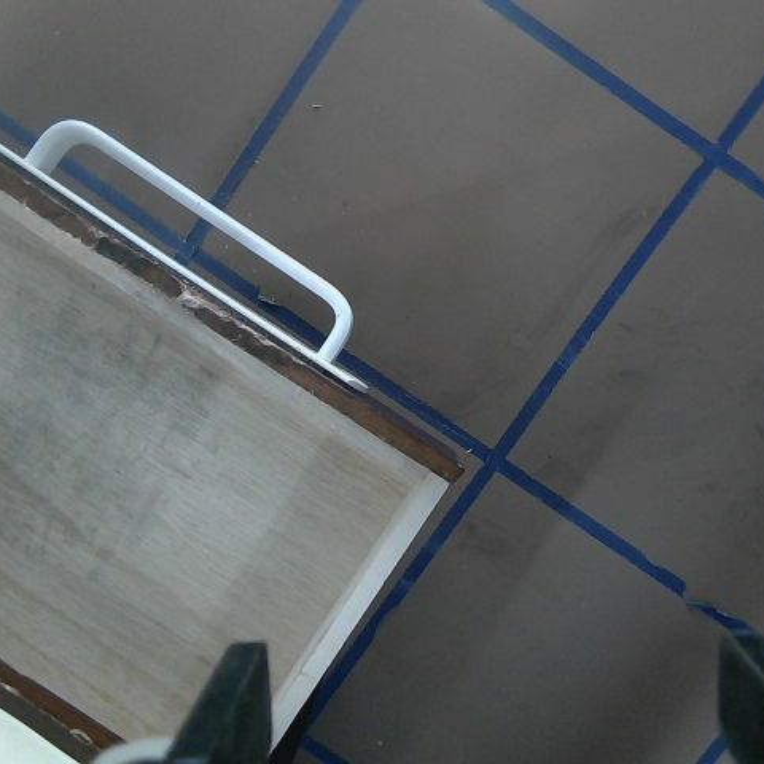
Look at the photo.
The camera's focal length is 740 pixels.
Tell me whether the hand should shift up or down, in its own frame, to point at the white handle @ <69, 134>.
up
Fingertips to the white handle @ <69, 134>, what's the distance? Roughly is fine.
roughly 0.30 m
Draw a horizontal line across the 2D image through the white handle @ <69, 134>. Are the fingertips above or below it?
below
